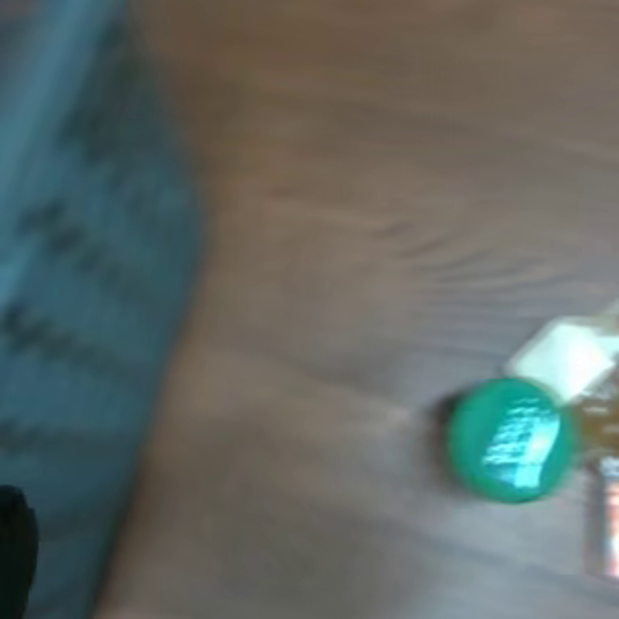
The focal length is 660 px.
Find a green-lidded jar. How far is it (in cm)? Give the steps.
Pixel: (512, 422)
Edge pixels: (448, 440), (577, 440)
Size in pixels = 577 - 448 = 129 px
Real size ≈ 6.6 cm
Depth = focal length × real size / size in pixels = 660 × 6.6 / 129 = 33.8 cm
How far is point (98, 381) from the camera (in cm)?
30.1
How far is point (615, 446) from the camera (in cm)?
39.9
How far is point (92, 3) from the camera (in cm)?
19.0
